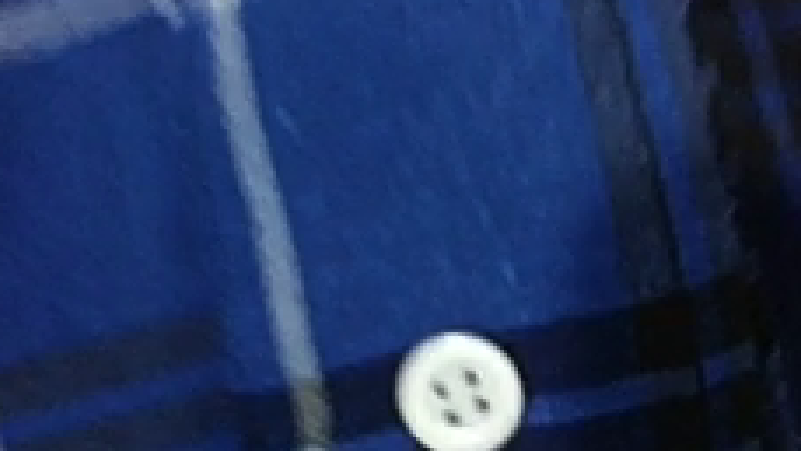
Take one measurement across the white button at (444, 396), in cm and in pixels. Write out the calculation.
Physical size ≈ 1.4 cm
Edge pixels: (397, 396), (522, 396)
Size in the image = 522 − 397 = 125 px
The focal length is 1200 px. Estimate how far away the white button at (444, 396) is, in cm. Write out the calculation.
Depth = focal length × physical size / size in the image = 1200 × 1.4 / 125 = 13.4 cm
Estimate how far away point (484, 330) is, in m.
0.132
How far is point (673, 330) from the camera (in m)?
0.133
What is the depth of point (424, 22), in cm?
13.2
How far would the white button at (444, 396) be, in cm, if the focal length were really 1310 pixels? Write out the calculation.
Depth = focal length × physical size / size in the image = 1310 × 1.4 / 125 = 14.7 cm
